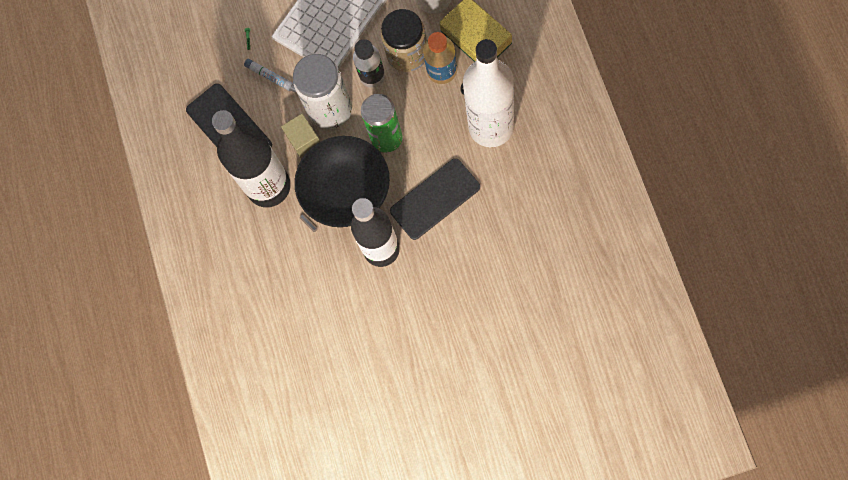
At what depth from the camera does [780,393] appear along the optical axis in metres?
2.305

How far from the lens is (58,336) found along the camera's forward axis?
96.89 inches

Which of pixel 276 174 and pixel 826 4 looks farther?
pixel 826 4

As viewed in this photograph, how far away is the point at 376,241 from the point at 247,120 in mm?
373

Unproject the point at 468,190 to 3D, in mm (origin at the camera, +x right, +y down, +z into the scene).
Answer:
(72, -81, 1833)

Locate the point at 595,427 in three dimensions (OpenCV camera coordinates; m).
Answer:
(0.263, 0.288, 1.727)

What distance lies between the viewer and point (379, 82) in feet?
6.214

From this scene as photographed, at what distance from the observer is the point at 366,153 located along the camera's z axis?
1.849m

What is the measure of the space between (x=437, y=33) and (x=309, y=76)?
0.217m

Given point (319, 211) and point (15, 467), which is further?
point (15, 467)

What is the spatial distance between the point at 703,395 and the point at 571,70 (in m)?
0.574

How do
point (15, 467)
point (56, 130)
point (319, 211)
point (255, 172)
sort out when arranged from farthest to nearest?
point (56, 130) > point (15, 467) > point (319, 211) > point (255, 172)

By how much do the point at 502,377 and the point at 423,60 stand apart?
546 mm

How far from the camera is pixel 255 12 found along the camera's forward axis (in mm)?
1957

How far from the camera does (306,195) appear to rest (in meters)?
1.840

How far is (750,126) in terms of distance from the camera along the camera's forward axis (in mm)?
2458

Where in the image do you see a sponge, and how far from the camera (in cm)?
(473,28), 187.9 cm

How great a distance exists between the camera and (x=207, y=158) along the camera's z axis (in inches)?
74.55
